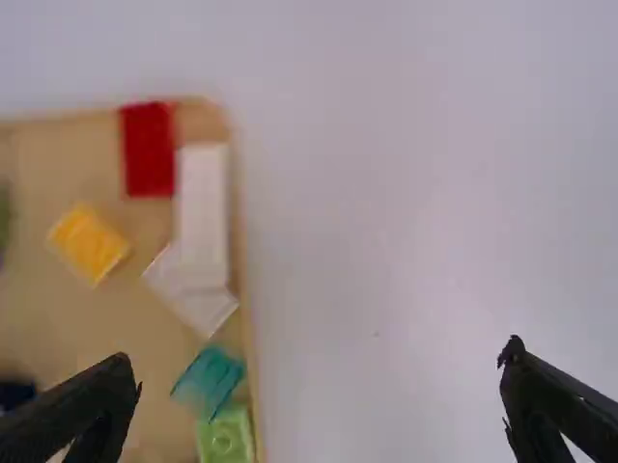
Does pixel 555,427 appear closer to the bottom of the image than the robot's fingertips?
yes
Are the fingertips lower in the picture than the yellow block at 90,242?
yes
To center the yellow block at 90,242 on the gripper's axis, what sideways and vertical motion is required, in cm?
left by 15.4 cm, down by 4.3 cm
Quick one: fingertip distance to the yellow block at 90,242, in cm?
22.3 cm
